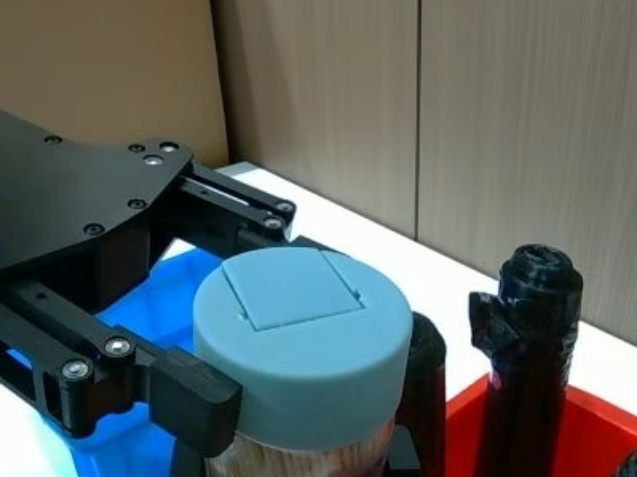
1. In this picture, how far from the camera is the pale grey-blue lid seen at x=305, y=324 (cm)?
Around 12.6 centimeters
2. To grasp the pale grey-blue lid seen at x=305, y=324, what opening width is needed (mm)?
Around 43 millimeters
